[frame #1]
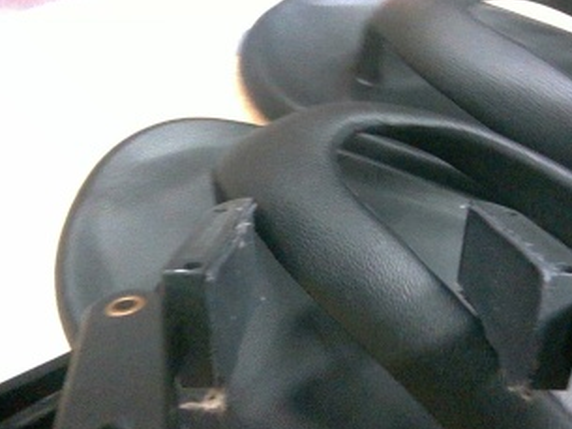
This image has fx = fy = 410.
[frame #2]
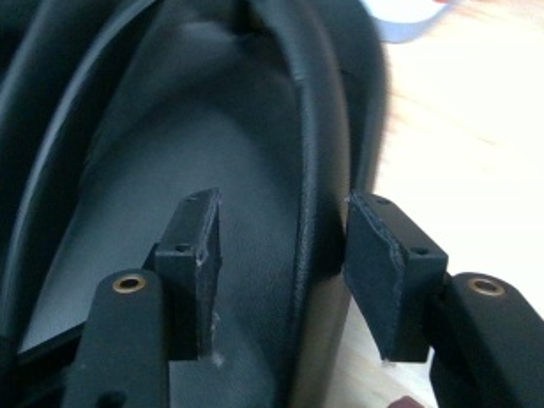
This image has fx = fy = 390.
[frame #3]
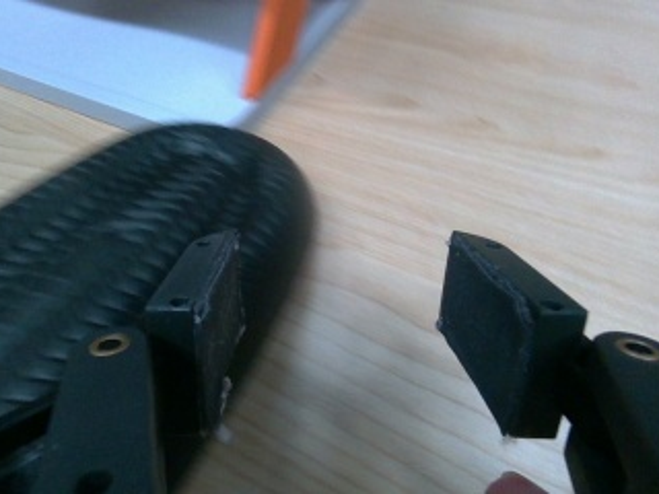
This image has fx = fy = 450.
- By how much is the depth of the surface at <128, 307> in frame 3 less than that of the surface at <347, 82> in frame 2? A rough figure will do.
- 0.09 meters.
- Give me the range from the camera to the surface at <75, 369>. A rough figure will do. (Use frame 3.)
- 0.06 meters.
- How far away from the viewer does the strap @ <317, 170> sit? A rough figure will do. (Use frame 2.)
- 0.10 meters.
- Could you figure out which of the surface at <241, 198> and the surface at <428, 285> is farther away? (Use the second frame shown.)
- The surface at <241, 198>.
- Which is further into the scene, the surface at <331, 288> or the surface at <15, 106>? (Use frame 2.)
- The surface at <15, 106>.
